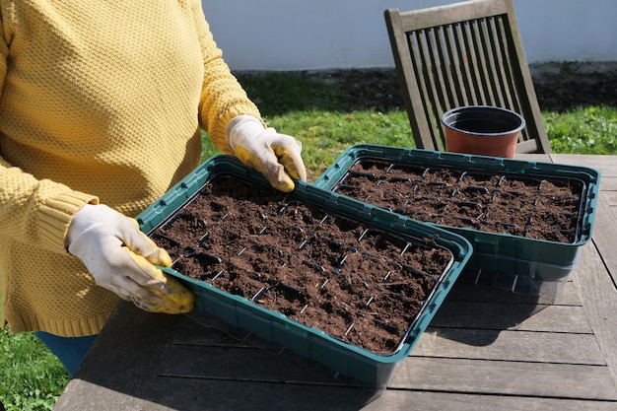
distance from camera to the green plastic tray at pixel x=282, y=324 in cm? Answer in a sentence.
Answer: It's roughly 101.8 cm from the lens.
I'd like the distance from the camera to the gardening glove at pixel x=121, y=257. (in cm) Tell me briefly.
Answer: Roughly 106.0 cm from the viewpoint.
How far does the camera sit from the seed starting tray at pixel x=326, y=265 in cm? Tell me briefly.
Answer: 112.7 cm, roughly.
